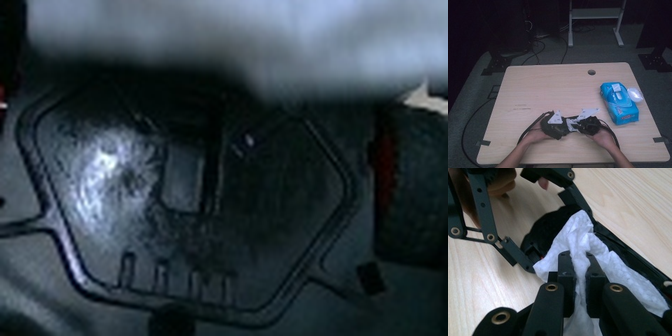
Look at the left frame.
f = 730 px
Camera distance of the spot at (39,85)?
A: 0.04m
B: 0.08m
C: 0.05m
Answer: B
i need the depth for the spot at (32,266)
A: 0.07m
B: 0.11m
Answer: A
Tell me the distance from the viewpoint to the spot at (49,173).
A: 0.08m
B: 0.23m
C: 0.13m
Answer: A
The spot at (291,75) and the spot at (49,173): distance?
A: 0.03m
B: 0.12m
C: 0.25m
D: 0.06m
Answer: A
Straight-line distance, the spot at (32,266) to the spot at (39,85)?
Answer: 0.02m
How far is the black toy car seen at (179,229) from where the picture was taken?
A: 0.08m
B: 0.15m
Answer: A
